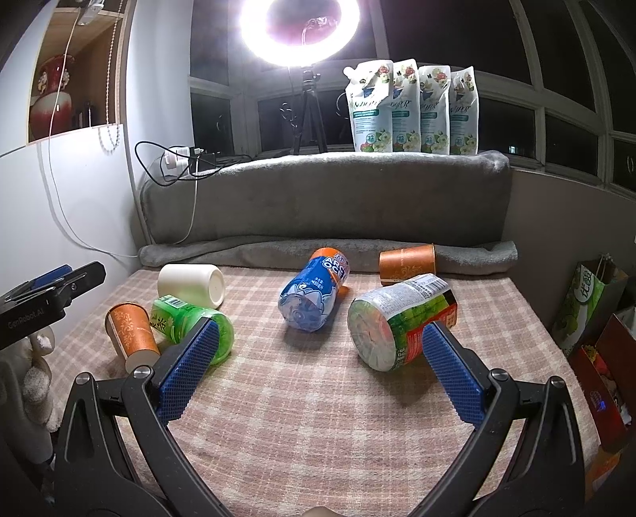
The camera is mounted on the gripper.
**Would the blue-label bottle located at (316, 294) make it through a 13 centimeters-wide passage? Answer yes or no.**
yes

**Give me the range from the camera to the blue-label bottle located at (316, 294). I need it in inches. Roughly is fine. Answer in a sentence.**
The z-distance from the camera to the blue-label bottle located at (316, 294) is 11 inches.

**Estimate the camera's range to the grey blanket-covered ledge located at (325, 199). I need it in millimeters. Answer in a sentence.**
The z-distance from the camera to the grey blanket-covered ledge located at (325, 199) is 436 millimeters.

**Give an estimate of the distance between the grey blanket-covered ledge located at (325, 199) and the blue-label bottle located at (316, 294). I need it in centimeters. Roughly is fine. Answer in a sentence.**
The vector from the grey blanket-covered ledge located at (325, 199) to the blue-label bottle located at (316, 294) has a length of 21 centimeters.

